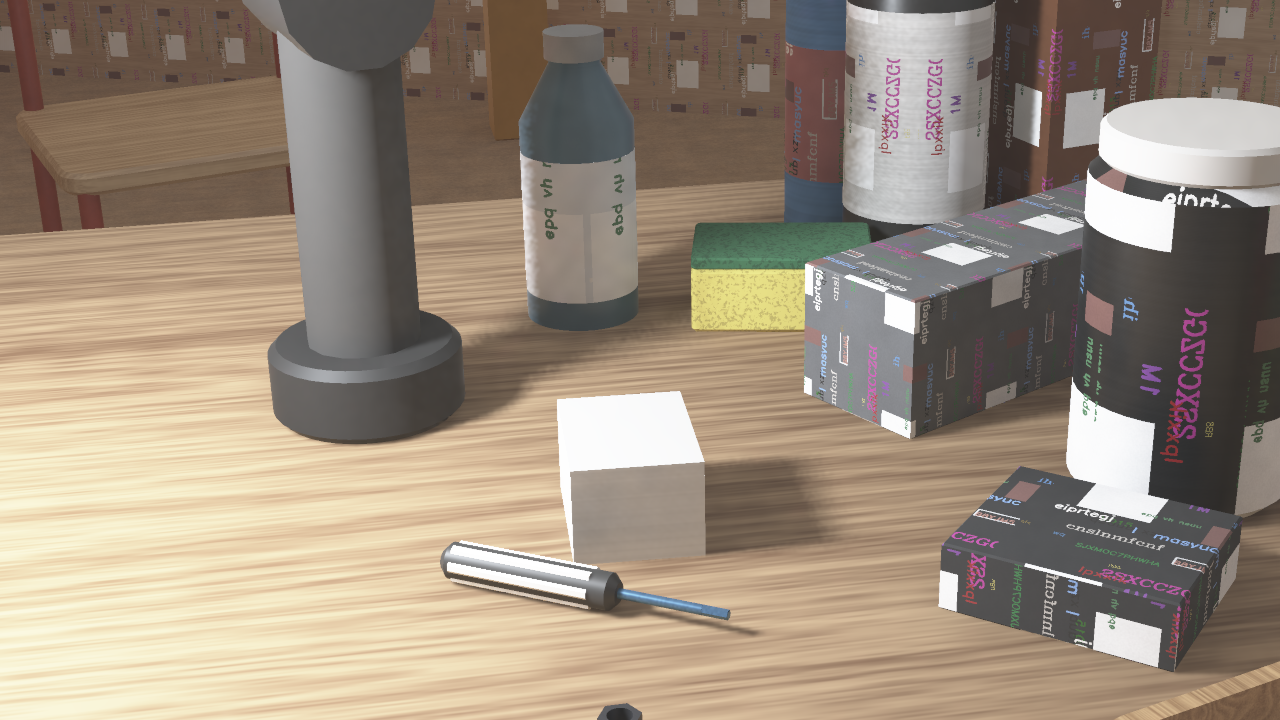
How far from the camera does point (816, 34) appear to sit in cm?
97.7

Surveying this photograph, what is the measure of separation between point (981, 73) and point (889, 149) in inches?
2.37

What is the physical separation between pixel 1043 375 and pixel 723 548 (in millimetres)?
215

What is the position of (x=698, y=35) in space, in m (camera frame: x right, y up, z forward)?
(0.139, 0.772, 4.259)

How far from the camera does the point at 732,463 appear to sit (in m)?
0.765

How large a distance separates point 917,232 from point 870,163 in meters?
0.100

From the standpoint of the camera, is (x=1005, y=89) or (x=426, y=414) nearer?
(x=426, y=414)

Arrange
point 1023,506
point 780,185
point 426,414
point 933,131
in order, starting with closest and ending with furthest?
point 1023,506
point 426,414
point 933,131
point 780,185

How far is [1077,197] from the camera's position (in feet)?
2.912

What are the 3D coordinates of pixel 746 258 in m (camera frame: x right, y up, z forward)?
(0.053, 0.051, 0.891)

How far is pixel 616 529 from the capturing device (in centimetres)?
68.1

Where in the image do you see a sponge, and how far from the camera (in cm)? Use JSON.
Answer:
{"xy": [760, 272], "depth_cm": 89.3}

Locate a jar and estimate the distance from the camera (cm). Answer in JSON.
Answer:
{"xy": [1181, 306], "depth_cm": 66.7}

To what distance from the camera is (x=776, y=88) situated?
4.247m

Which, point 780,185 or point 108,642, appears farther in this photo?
point 780,185

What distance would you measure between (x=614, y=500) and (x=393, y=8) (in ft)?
0.735

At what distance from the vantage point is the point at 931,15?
892 millimetres

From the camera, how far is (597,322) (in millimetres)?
912

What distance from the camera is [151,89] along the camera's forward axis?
469.4 centimetres
